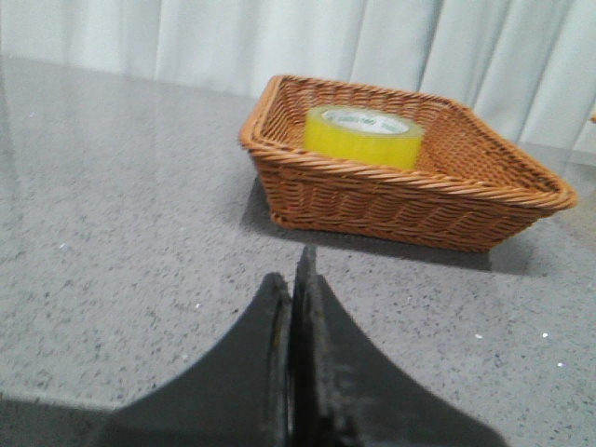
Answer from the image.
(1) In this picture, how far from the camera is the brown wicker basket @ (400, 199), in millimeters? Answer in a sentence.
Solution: The distance from the camera to the brown wicker basket @ (400, 199) is 313 millimeters.
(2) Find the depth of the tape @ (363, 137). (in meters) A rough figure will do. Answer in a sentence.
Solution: The distance between the lens and the tape @ (363, 137) is 0.38 meters.
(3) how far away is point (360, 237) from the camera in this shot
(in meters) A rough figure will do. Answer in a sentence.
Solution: The estimated depth of point (360, 237) from the camera is 0.35 meters.
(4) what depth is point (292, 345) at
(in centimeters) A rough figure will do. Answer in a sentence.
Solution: In this image, the depth of point (292, 345) is roughly 10 centimeters.
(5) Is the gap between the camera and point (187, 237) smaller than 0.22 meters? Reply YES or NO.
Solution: NO
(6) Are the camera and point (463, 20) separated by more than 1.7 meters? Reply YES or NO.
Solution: NO
